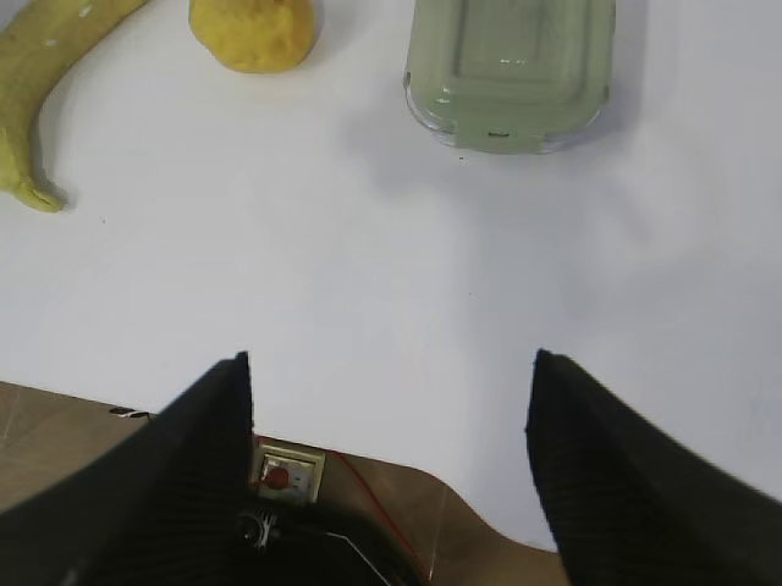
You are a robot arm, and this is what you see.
The approach-axis offset between the TCP and the banana near column 42, row 87 is 0.318 m.
Measured left/right from the fingertips, the banana near column 42, row 87 sits 0.221 m to the left.
Viewed through the wrist-mounted camera, the banana near column 42, row 87 is displaced vertically from the gripper's boresight by 0.019 m up.
